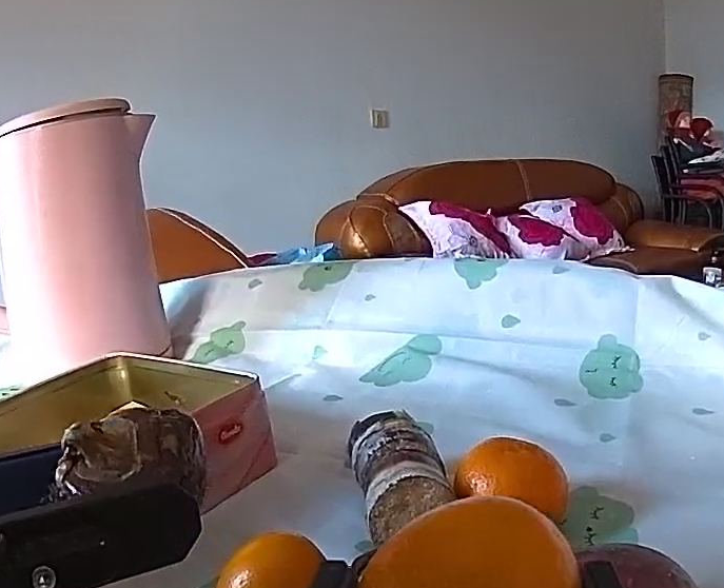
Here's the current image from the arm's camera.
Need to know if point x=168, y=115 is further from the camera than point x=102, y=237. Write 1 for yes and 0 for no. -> 1
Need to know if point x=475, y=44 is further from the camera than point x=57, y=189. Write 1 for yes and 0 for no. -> 1
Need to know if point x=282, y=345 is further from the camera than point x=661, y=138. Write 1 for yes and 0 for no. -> 0
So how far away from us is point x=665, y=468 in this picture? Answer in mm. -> approximately 279mm
